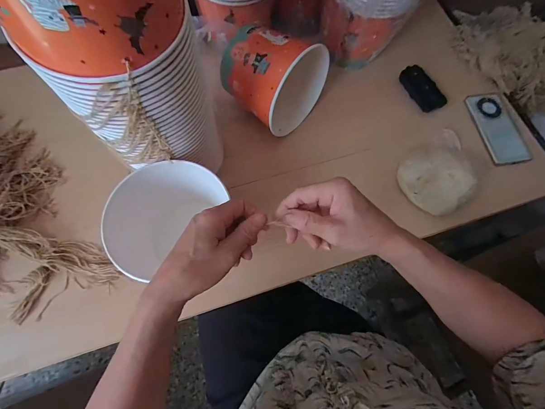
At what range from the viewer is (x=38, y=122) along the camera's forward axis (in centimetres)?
54.3

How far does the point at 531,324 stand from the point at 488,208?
0.839 feet

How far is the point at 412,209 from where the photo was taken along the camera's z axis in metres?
0.525

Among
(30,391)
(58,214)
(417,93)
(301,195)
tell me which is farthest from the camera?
(30,391)

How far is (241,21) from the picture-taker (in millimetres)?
508

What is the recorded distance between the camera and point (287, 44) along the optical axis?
1.403 ft

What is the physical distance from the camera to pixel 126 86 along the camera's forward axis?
250mm

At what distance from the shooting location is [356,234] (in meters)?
0.285

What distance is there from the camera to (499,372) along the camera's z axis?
0.307 metres

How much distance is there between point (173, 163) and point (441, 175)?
43.8 centimetres

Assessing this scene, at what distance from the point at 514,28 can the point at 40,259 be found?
0.998 metres

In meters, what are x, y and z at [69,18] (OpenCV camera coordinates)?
(-0.143, -0.131, 0.193)

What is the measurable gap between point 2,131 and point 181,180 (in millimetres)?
423

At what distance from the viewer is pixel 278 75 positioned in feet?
1.387

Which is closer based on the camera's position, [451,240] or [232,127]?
[232,127]

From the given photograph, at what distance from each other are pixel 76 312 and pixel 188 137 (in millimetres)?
327

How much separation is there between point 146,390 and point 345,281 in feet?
2.996

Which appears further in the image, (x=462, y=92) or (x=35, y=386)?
(x=35, y=386)

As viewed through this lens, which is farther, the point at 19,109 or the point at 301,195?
the point at 19,109

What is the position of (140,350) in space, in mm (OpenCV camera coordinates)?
(-119, 132, 247)

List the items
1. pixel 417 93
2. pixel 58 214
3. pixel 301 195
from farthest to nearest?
pixel 417 93 > pixel 58 214 > pixel 301 195

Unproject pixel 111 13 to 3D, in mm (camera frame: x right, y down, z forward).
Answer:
(-119, -142, 203)

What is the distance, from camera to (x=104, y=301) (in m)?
0.439
